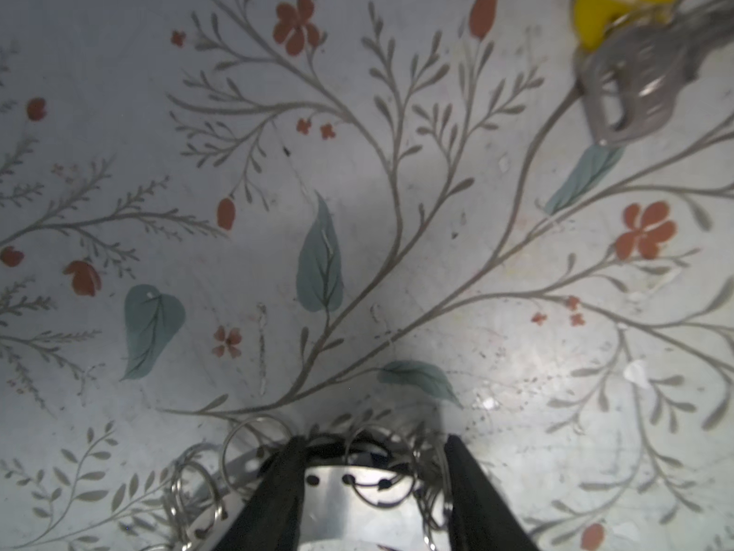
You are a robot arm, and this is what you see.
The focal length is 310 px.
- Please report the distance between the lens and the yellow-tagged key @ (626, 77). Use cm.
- I'd say 7.5 centimeters.
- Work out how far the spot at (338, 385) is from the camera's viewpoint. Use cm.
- Around 10.1 centimeters.
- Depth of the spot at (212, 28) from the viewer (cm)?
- 8.5 centimeters from the camera.
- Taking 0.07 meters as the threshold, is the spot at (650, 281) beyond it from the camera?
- yes
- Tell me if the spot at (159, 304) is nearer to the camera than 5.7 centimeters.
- no
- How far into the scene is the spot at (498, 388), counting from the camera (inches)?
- About 3.8 inches from the camera.
